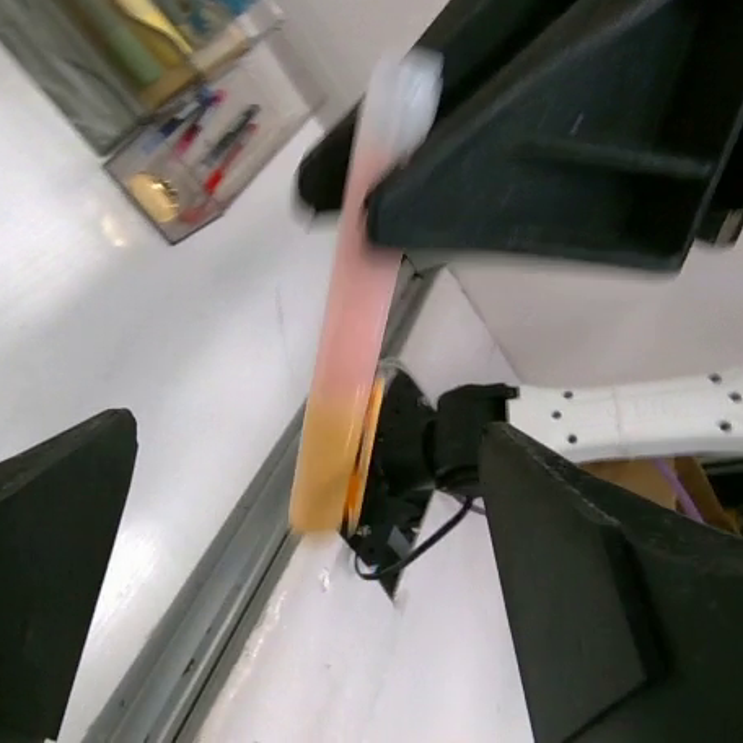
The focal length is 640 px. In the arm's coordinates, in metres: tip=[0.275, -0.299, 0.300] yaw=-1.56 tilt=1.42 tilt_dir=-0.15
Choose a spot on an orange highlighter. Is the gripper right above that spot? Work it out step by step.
Orange highlighter: at (400, 106)
Spot straight below the gripper: (303, 429)
Offset right in the image ≈ -0.022 m, after correcting for the viewing angle (in raw pixels, the point is right of the landing spot)
Offset up in the image ≈ 0.049 m
Image right, in the arm's axes = (cos(yaw), sin(yaw)) = (cos(-1.56), sin(-1.56)) = (0.011, -1.000)
Image up, in the arm's axes = (-sin(yaw), cos(yaw)) = (1.000, 0.011)
Move = offset right × image right + offset up × image up = -0.022 × (0.011, -1.000) + 0.049 × (1.000, 0.011) = (0.049, 0.023) m
New position = tip + move = (0.275, -0.299) + (0.049, 0.023) = (0.324, -0.276) m
Distance to move = √(0.049² + 0.023²) = 0.054 m
Lined up (within 0.02 m)? 0.054 ≥ 0.02, so no
